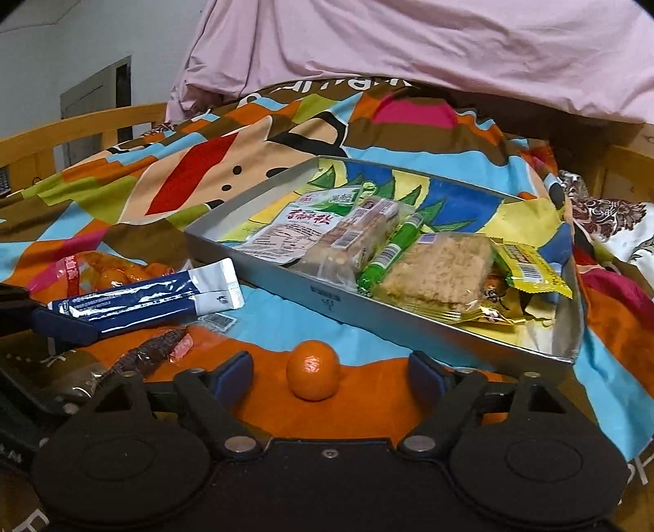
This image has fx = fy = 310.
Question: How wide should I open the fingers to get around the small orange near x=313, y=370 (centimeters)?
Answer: About 3.0 centimeters.

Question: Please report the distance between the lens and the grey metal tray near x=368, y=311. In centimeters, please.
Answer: About 19.3 centimeters.

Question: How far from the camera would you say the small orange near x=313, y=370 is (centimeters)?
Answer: About 15.7 centimeters.

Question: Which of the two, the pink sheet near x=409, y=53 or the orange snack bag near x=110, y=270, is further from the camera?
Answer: The pink sheet.

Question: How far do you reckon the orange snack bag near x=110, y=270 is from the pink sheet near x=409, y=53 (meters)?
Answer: About 0.640 meters.

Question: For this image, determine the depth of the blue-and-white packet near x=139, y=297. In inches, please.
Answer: About 8.0 inches.

